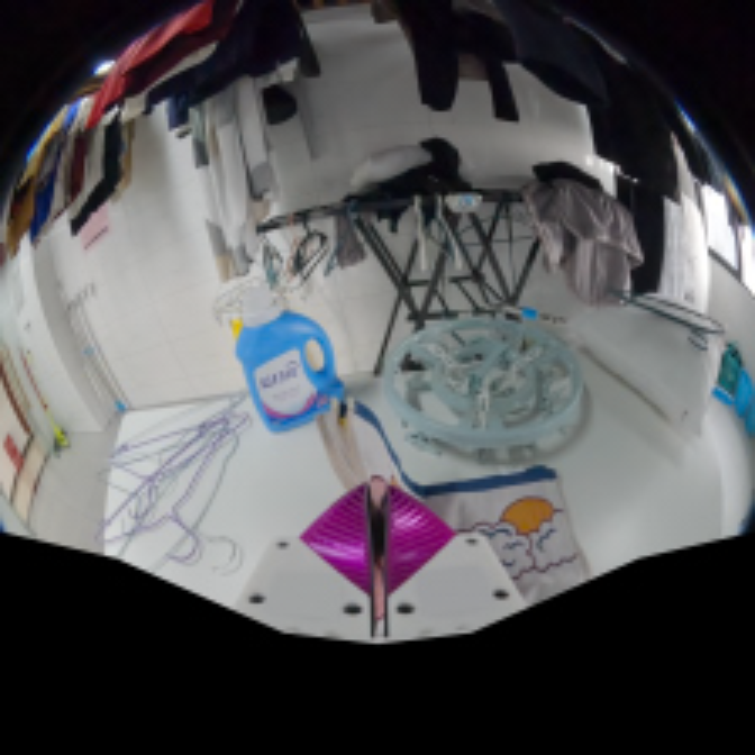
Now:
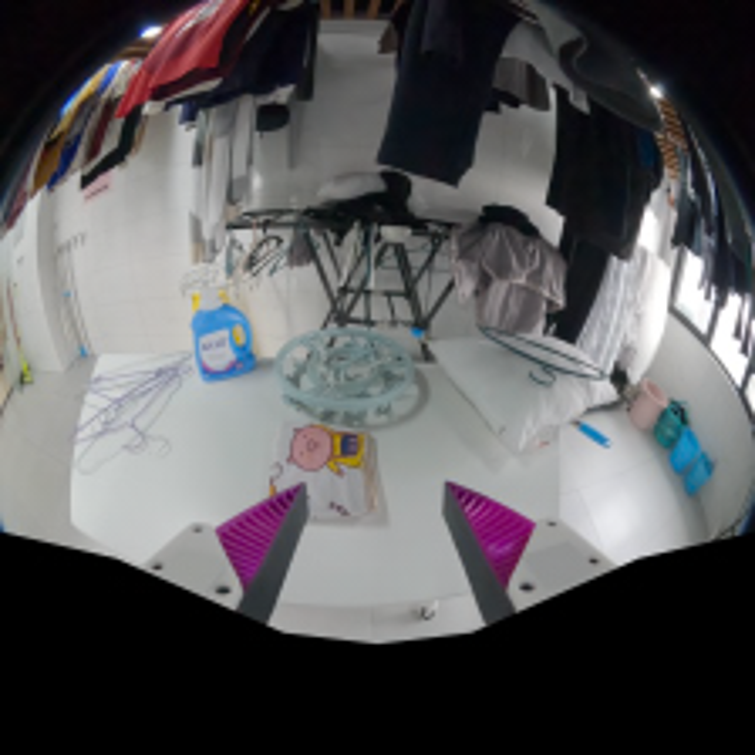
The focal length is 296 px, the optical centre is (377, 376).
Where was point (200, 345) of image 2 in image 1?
[257, 381]
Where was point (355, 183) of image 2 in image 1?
[396, 159]
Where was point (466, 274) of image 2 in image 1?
[553, 238]
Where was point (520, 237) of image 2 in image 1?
[588, 190]
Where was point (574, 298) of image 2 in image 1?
[646, 250]
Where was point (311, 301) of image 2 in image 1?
[369, 305]
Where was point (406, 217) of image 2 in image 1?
[465, 186]
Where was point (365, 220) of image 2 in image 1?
[426, 193]
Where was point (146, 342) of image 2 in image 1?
[189, 384]
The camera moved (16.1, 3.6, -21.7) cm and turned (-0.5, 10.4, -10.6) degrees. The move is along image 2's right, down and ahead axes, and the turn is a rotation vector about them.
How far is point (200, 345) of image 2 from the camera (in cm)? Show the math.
In image 1: (257, 381)
Lens distortion: too large to triangulate
Estimated depth ≈ 59.9 cm
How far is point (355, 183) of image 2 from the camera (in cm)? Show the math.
In image 1: (396, 159)
Lens distortion: too large to triangulate
Estimated depth ≈ 113.1 cm
